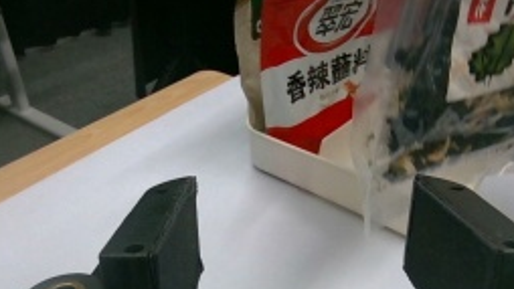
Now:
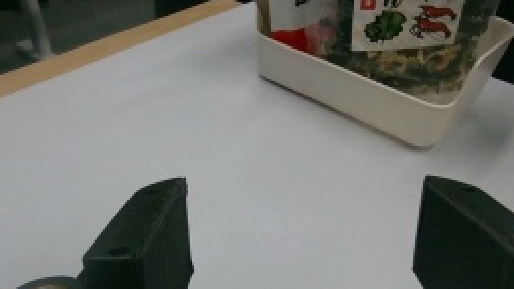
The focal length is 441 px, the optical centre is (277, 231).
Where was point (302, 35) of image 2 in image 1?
[298, 132]
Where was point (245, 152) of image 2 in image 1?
[247, 264]
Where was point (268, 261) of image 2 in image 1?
out of view
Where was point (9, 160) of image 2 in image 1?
out of view
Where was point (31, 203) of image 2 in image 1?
out of view
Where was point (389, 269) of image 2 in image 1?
out of view
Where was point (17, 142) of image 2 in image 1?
out of view
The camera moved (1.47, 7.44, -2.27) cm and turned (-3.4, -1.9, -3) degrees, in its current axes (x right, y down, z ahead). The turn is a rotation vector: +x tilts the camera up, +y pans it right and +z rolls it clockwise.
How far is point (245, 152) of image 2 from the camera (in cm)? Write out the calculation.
Match in image 1: (247, 264)
Lens distortion: small
Corrected for the turn = (247, 264) rotated by (3.4, 1.9, 3) degrees = (261, 237)
Disparity in y = 237 - 152 = 85 px
Pixels from centre = 237 - 231 = 6 px
Depth = (focal length × move down - pixels from centre × move ahead) / disparity = (441 × 7.44 - 6 × (-2.27)) / 85 = (3281.04 - (-13.62)) / 85 = 3294.66 / 85 = 38.8 cm
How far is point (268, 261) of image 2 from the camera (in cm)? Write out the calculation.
Match in image 1: out of view, so can't triangulate
Depth by eye ≈ 30.6 cm
